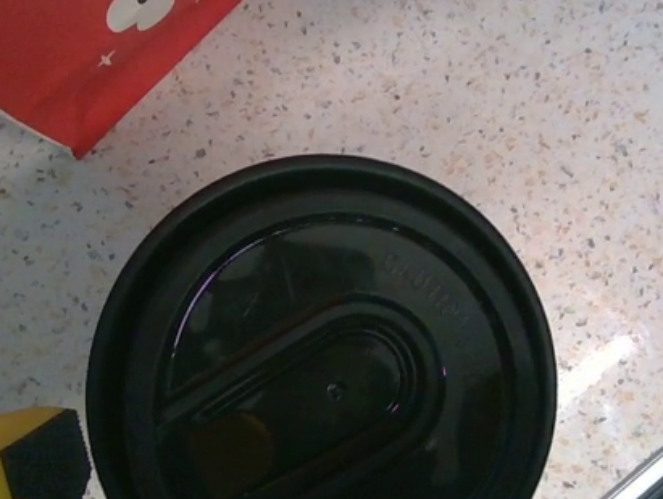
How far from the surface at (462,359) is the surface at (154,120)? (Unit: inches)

6.1

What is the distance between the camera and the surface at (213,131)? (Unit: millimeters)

233

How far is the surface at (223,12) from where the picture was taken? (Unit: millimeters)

232

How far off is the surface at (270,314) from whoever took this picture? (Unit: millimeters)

124

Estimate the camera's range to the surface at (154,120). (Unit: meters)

0.232

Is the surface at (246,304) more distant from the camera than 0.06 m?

yes

